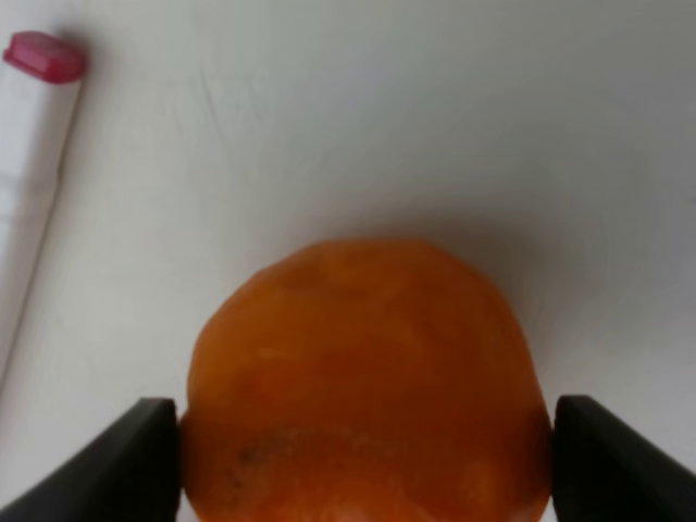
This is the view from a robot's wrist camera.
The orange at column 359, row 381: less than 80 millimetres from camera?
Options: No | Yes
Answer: No
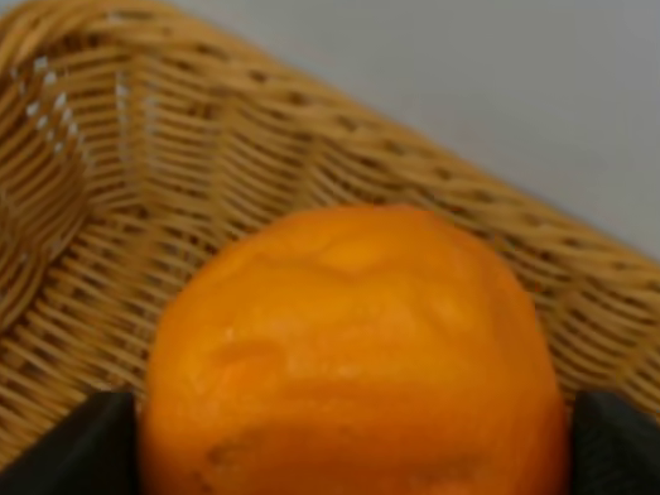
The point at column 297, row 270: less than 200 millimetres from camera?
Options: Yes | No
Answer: Yes
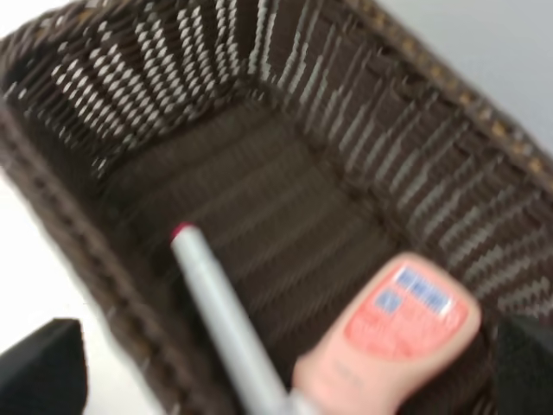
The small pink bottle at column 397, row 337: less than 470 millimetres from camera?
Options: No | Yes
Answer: Yes
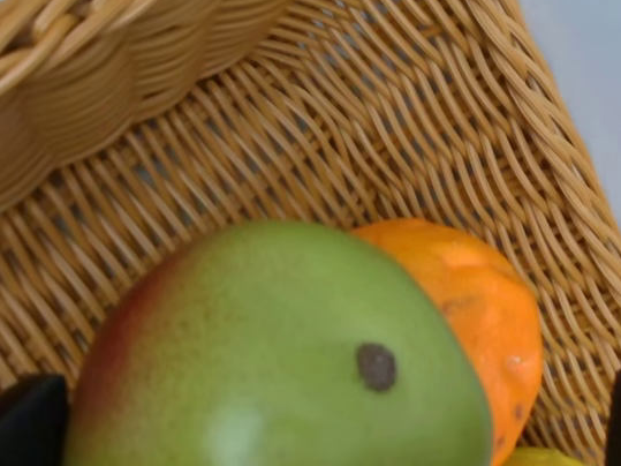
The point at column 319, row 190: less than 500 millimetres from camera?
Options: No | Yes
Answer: Yes
